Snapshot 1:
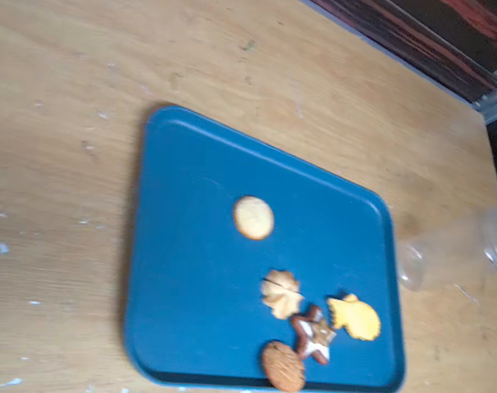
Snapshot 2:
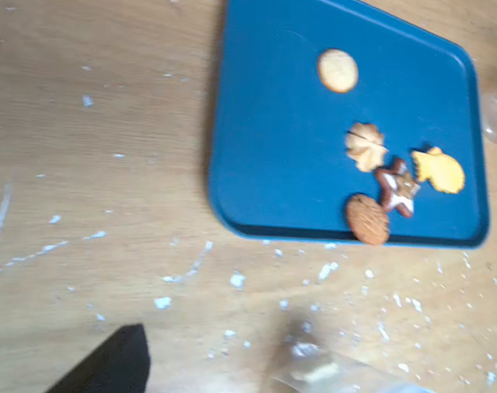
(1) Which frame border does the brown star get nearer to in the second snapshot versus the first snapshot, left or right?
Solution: Right.
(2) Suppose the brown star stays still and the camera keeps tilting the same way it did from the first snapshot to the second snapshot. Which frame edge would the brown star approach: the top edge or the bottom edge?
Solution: The top edge.
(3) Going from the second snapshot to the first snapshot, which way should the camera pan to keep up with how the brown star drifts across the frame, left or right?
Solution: Left.
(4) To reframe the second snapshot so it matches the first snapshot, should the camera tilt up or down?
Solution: Up.
